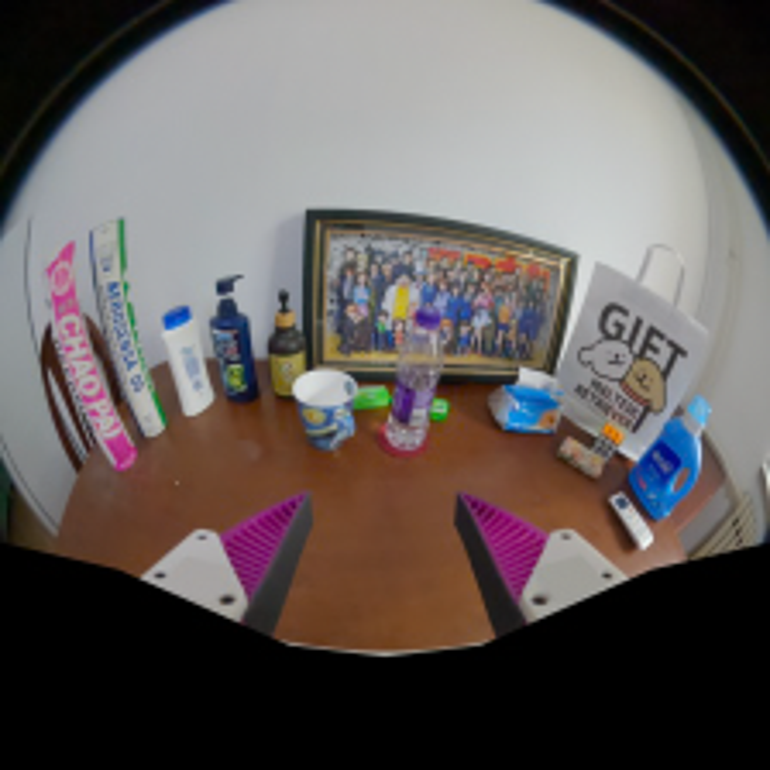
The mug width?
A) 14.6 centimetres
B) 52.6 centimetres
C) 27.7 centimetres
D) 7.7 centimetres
D)
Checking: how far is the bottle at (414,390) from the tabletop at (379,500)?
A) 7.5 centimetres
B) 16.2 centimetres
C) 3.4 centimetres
B)
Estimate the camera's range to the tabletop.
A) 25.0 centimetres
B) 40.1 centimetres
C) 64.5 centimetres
B)
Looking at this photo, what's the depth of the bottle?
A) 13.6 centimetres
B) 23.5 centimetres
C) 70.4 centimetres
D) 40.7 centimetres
D)
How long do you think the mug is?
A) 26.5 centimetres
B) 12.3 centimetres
B)
